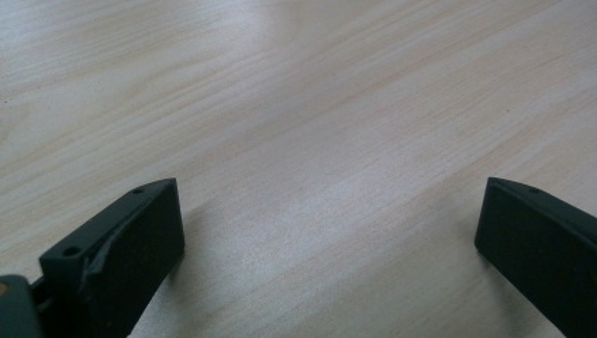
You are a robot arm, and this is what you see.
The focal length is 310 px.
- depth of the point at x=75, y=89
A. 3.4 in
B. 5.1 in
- B
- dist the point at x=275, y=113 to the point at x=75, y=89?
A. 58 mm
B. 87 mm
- B
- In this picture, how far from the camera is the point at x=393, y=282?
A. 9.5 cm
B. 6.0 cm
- A
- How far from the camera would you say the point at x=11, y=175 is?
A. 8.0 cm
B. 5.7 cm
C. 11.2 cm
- C
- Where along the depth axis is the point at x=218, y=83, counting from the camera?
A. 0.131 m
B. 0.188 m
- A
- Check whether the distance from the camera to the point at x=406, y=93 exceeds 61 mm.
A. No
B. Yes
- B
